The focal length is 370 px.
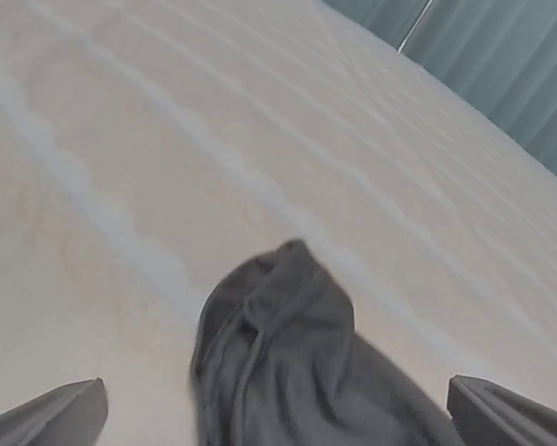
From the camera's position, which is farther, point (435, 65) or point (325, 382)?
point (435, 65)

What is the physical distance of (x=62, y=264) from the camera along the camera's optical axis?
0.110m

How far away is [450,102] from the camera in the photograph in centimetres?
76.1

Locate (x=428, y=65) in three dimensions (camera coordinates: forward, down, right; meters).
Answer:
(1.273, -0.583, 0.565)

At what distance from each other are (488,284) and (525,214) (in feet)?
0.824

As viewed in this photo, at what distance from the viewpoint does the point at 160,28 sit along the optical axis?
0.927 ft

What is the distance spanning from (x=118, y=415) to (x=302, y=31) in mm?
565

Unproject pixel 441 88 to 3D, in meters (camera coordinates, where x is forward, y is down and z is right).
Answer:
(0.877, -0.340, 0.420)

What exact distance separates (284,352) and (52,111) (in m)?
0.147

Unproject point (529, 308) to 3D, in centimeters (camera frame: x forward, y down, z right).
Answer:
(24.0, 6.4, 18.3)

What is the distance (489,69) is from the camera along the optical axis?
1167mm

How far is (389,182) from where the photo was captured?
0.268 metres

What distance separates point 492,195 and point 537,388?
265mm

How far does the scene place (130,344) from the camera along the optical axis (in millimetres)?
105

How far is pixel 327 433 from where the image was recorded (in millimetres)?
105

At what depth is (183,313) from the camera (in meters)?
0.121

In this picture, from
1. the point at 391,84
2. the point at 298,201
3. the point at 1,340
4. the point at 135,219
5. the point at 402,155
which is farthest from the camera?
the point at 391,84

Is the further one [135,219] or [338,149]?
[338,149]

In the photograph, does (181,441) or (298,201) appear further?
(298,201)

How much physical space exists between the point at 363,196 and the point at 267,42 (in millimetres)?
253

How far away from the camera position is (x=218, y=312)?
0.405 feet

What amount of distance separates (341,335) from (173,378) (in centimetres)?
5.7

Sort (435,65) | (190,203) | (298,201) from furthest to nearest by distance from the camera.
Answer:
(435,65), (298,201), (190,203)
